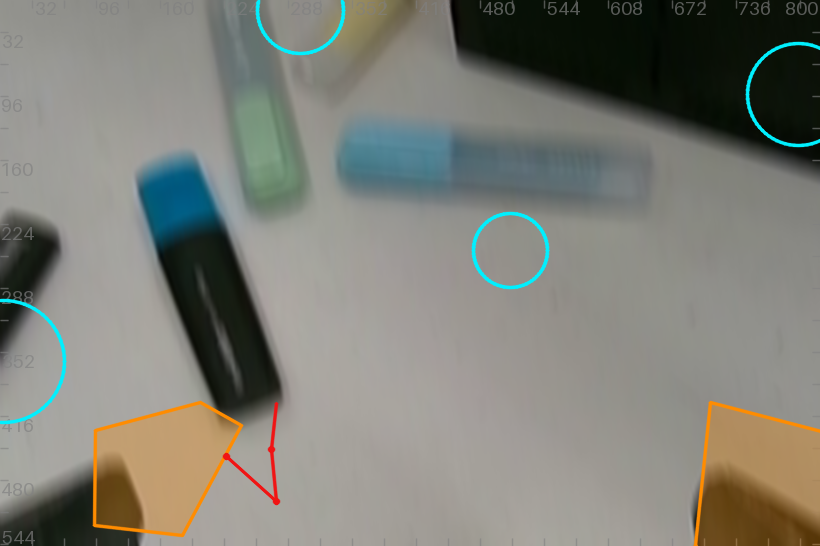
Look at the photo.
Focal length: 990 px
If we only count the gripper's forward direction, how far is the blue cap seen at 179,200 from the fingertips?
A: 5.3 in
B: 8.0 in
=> B
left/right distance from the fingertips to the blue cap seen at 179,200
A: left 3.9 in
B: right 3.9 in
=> A
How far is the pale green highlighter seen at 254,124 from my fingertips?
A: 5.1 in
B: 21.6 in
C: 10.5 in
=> C
